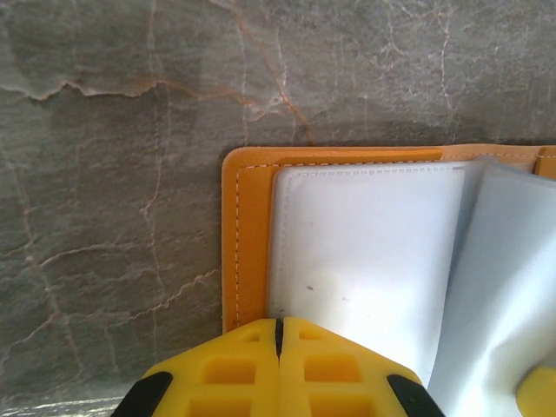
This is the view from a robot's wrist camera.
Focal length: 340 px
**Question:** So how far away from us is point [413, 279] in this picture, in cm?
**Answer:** 10.1 cm

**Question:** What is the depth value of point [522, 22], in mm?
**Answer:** 96 mm

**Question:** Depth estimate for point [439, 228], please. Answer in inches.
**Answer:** 3.9 in

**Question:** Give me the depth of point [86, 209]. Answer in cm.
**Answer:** 7.0 cm

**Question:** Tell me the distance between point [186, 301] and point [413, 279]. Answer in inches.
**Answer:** 2.6 in

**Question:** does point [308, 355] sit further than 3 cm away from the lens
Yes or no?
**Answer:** yes

